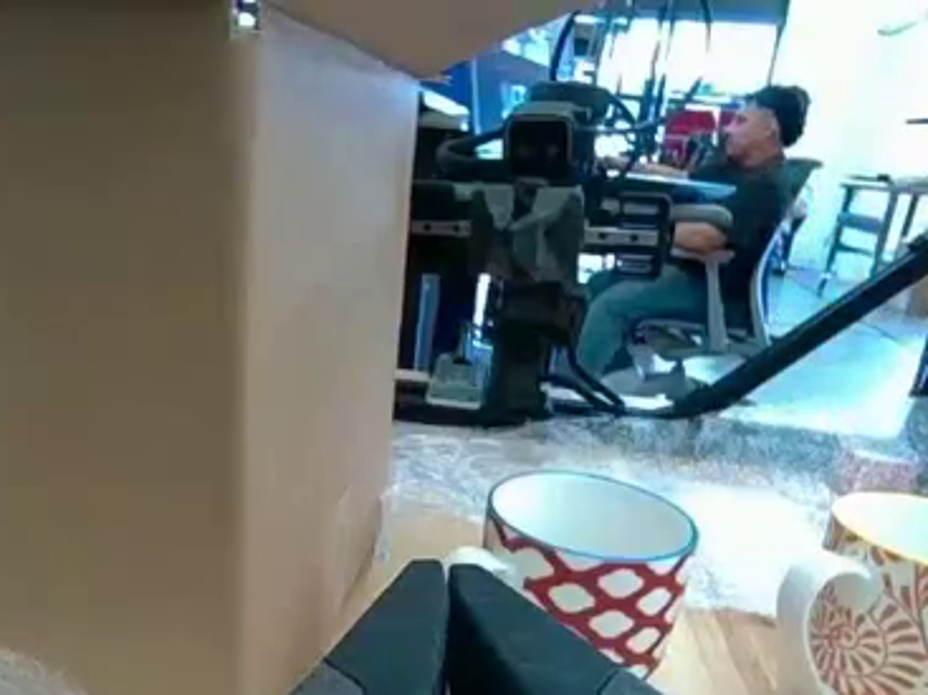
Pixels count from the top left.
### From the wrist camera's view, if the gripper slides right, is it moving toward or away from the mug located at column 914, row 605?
toward

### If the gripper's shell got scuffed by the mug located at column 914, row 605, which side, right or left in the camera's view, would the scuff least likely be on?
left

